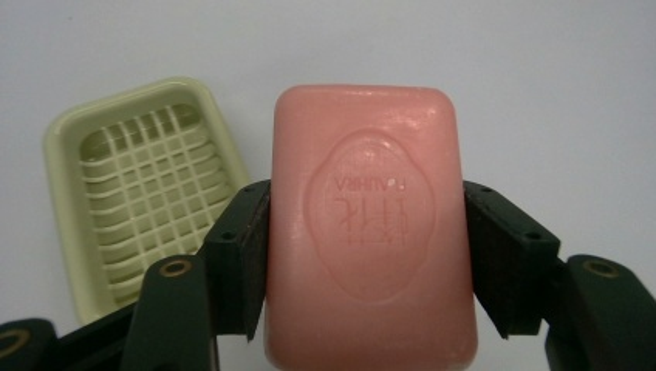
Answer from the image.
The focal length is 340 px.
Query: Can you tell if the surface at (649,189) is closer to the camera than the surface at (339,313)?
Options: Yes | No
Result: No
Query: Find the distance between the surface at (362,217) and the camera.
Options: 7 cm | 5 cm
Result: 7 cm
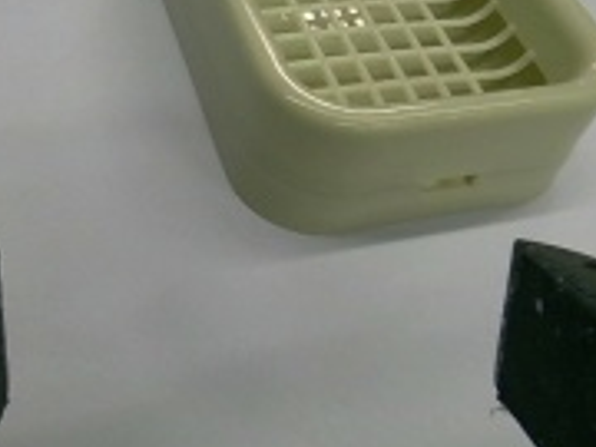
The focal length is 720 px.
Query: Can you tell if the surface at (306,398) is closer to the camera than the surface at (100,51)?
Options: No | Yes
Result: Yes
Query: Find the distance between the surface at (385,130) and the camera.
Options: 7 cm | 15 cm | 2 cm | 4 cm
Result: 15 cm
